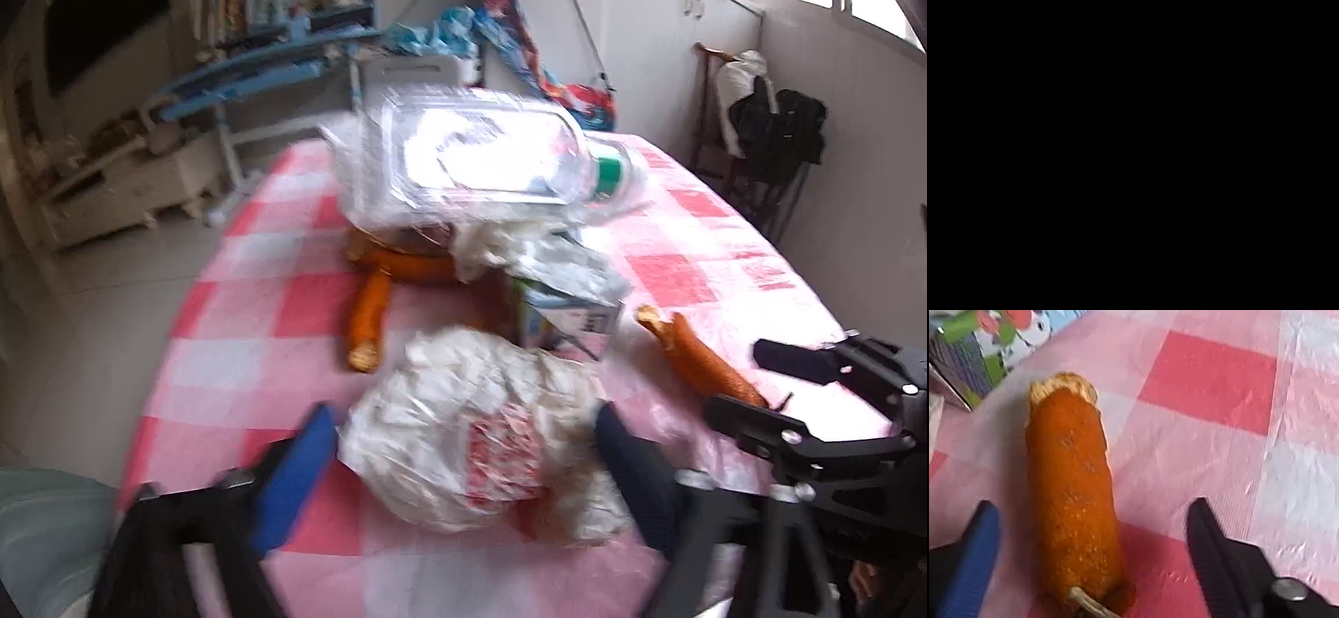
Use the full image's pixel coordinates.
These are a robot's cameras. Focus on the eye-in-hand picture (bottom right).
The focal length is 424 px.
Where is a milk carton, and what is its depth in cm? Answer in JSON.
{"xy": [996, 315], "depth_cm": 17.0}
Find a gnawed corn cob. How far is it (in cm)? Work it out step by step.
Location: (1072, 495)
Edges: (1030, 508), (1114, 495)
Size in pixels = sqrt((1114 - 1030)**2 + (508 - 495)**2) = 85 px
True size ~ 2.7 cm
Depth = focal length * true size / size in pixels = 424 * 2.7 / 85 = 13.5 cm
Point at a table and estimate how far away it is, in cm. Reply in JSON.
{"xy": [1300, 329], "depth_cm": 21.7}
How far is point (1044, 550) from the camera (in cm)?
12.0
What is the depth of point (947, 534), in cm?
13.7
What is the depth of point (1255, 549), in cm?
9.3
